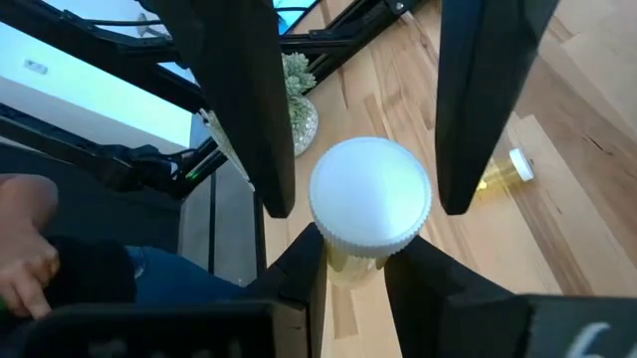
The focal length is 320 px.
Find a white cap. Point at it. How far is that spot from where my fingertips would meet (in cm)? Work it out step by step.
Where the fingertips would meet: at (356, 234), depth ≈ 10.9 cm
White cap: at (370, 185), depth ≈ 6.9 cm
Ahead = object depth − fingertip depth = 6.9 − 10.9 = -4.0 cm
Right of the fingertips ≈ -0.1 cm
Down from the fingertips ≈ -1.7 cm
Total distance = √(ahead² + right² + down²) = √((-4.0)² + (-0.1)² + (-1.7)²) = 4.3 cm
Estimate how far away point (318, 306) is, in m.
0.07
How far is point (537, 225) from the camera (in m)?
0.25
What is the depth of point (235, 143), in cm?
7.6
